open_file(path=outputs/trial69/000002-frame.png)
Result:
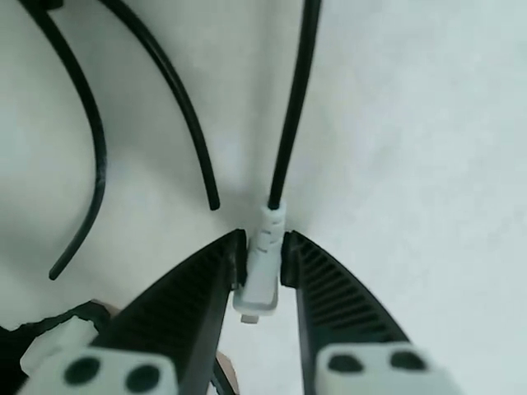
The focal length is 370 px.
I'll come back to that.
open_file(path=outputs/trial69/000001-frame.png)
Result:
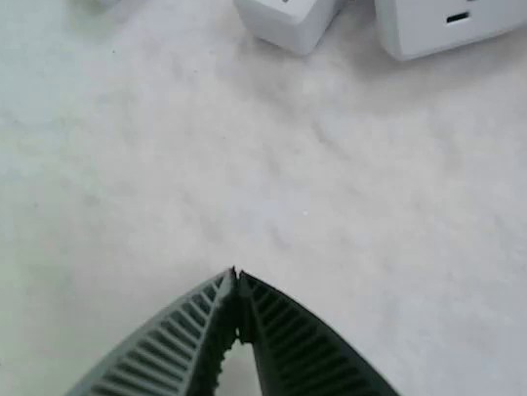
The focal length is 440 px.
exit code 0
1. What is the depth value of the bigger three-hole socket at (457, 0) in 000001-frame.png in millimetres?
By my estimate, the bigger three-hole socket at (457, 0) in 000001-frame.png is 124mm from the camera.
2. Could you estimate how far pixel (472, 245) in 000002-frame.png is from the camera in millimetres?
The distance from the camera to pixel (472, 245) in 000002-frame.png comes out to 114mm.
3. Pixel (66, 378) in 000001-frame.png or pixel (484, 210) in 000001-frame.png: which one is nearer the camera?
Measured from the camera, the closer of pixel (66, 378) in 000001-frame.png and pixel (484, 210) in 000001-frame.png is pixel (484, 210) in 000001-frame.png.
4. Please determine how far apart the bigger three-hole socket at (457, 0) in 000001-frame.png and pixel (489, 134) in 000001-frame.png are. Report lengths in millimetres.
The segment joining the bigger three-hole socket at (457, 0) in 000001-frame.png and pixel (489, 134) in 000001-frame.png has a length of 38mm.
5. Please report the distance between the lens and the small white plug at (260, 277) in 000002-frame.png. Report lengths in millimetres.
Along the camera's viewing axis, the small white plug at (260, 277) in 000002-frame.png is 126mm out.
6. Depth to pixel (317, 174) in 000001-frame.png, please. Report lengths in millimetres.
From where the picture was taken, pixel (317, 174) in 000001-frame.png is about 143mm away.
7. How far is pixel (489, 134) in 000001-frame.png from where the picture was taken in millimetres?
Pixel (489, 134) in 000001-frame.png lies at roughly 129mm from the camera.
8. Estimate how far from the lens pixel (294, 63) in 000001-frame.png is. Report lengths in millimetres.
In camera coordinates, pixel (294, 63) in 000001-frame.png has a depth of 154mm.
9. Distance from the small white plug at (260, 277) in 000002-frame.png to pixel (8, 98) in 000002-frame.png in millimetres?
The Euclidean distance from pixel (8, 98) in 000002-frame.png to the small white plug at (260, 277) in 000002-frame.png measures 94mm.
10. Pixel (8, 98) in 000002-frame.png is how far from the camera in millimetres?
The camera is separated from pixel (8, 98) in 000002-frame.png by 110mm.
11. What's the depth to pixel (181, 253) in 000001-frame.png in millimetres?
Pixel (181, 253) in 000001-frame.png has a depth from the camera of 152mm.
